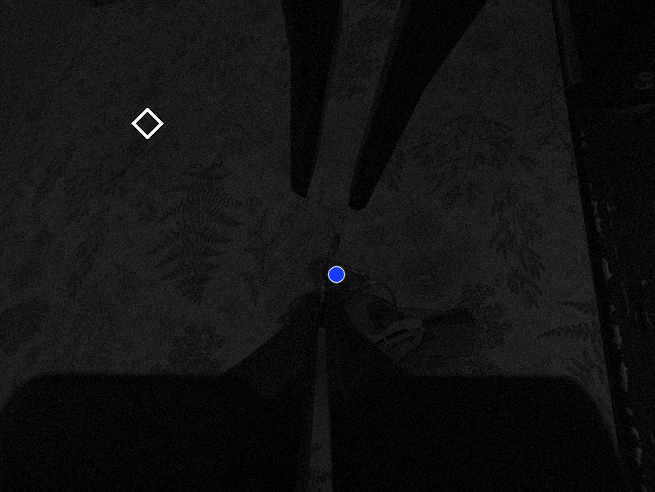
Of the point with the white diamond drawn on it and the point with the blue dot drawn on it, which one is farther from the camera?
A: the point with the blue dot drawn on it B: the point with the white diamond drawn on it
B
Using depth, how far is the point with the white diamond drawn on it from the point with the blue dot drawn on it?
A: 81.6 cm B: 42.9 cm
B
